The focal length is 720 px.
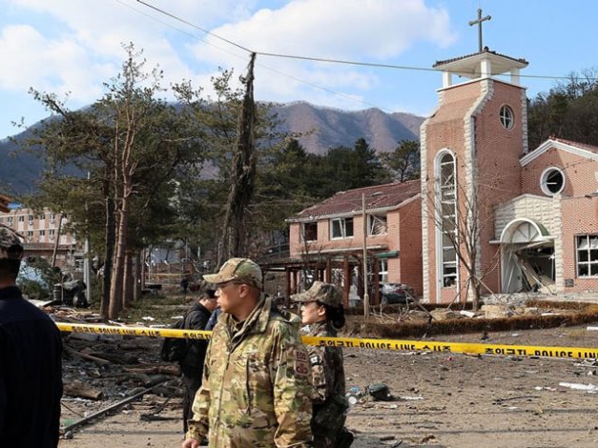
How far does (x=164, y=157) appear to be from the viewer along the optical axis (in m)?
34.0

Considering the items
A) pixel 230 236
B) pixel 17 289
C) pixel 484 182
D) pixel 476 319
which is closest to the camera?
pixel 17 289

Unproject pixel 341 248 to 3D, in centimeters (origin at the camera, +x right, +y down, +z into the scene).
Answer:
(261, 148, 4399)

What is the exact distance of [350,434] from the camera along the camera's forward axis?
4925mm

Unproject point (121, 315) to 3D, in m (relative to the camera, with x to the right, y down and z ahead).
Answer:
(-7.39, 3.80, 30.21)

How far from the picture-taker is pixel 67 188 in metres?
33.3

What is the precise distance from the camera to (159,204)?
3555 centimetres

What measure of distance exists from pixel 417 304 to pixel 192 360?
76.3 feet

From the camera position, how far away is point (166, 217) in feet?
119

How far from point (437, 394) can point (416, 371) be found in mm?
2758

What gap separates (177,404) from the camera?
10131 millimetres

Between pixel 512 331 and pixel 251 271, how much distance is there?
19.0 m

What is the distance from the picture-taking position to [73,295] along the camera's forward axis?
3335cm

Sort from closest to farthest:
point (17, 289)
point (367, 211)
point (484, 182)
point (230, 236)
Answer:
point (17, 289)
point (230, 236)
point (484, 182)
point (367, 211)

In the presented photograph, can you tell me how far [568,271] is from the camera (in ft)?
105

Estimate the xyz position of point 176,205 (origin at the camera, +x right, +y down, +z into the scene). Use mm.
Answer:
(-6215, -947, 36895)

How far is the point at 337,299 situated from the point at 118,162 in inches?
1026

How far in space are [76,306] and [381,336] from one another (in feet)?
58.0

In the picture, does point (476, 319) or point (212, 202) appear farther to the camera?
point (212, 202)

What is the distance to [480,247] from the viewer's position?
35.2 m

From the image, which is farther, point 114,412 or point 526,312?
point 526,312

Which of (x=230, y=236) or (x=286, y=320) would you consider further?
(x=230, y=236)

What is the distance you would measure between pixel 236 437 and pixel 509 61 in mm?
35260
